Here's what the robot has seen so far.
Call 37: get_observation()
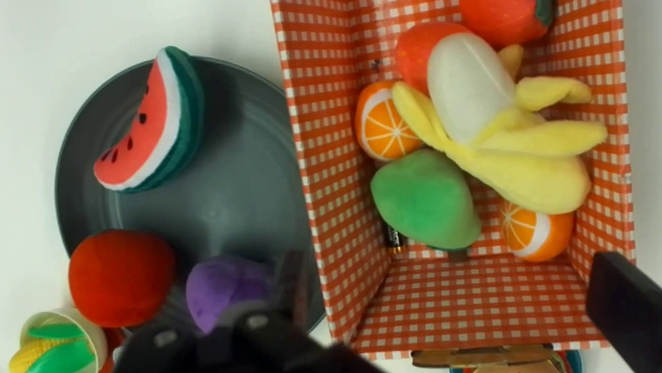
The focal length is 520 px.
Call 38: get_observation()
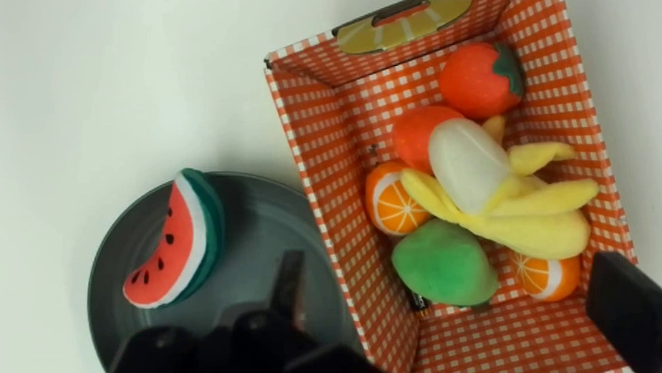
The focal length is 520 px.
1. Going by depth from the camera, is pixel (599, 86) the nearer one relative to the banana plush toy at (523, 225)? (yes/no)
no
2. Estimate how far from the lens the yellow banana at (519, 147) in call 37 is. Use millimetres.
281 mm
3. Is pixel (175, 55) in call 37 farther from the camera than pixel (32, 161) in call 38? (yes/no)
no
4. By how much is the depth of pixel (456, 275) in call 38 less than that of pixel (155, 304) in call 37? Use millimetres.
67 mm
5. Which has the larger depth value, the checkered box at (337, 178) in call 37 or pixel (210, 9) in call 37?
pixel (210, 9) in call 37
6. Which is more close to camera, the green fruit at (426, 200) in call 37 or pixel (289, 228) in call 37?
the green fruit at (426, 200) in call 37
